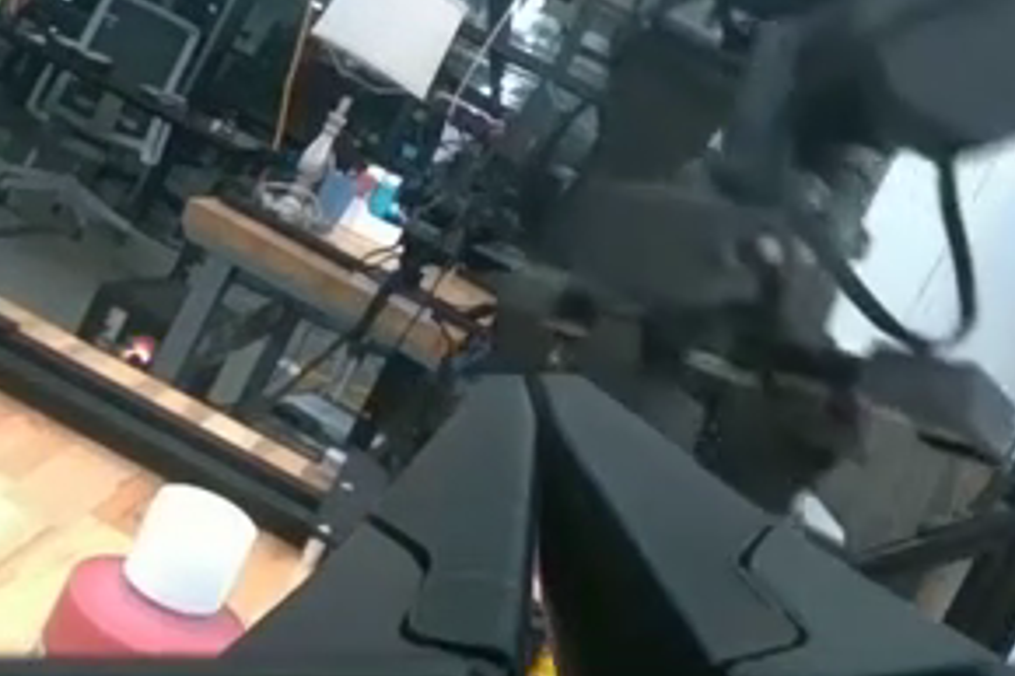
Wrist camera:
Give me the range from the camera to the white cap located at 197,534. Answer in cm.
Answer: 27.6 cm
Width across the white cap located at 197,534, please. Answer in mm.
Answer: 26 mm
